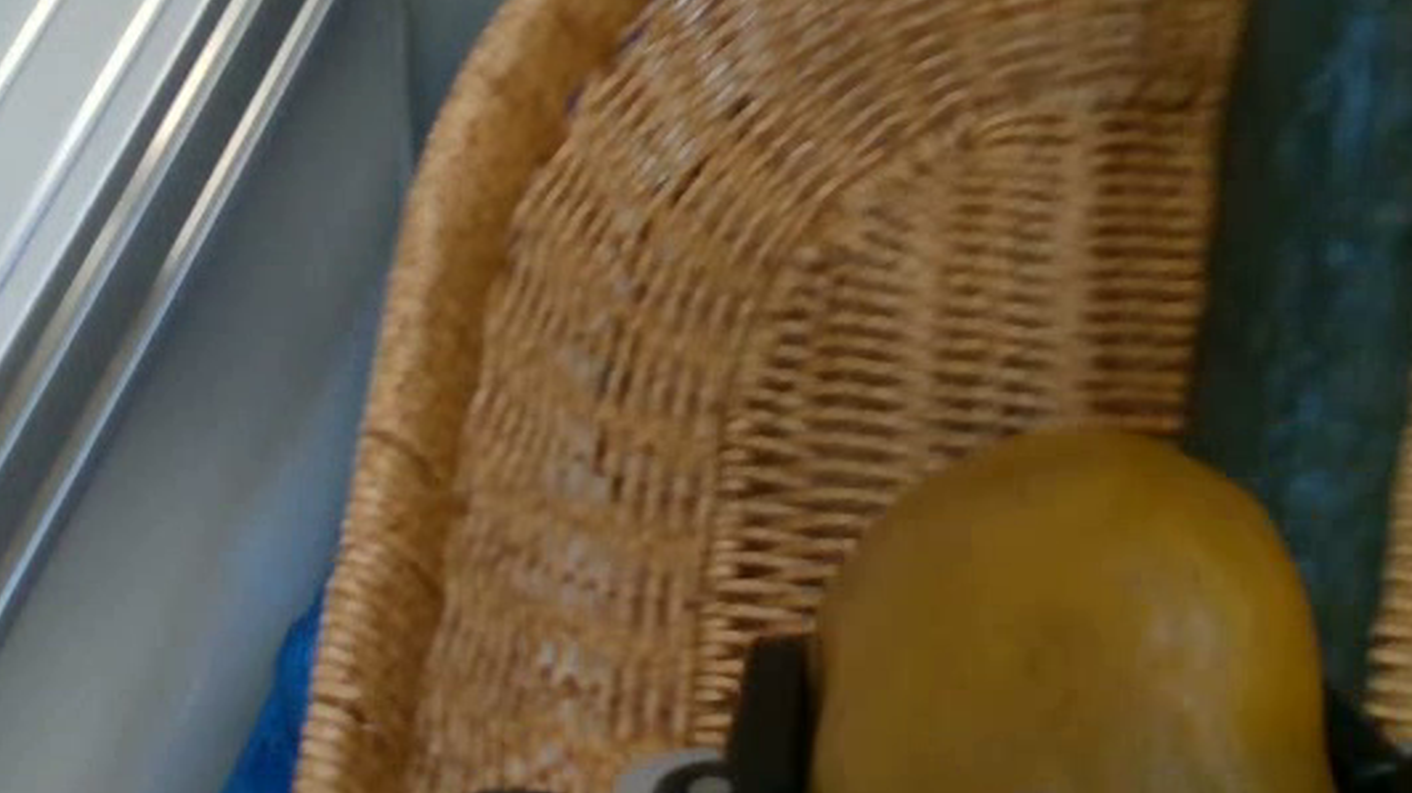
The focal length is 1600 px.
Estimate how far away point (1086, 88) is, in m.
0.348
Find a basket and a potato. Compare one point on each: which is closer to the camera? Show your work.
Basket: pixel (667, 330), depth ≈ 32.8 cm
Potato: pixel (1076, 688), depth ≈ 14.3 cm
Compare the depths: 14.3 < 32.8
Closer to the camera: potato
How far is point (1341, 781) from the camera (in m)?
0.149
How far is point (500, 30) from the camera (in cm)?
29.5
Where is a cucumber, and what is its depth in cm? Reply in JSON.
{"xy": [1315, 197], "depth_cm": 25.7}
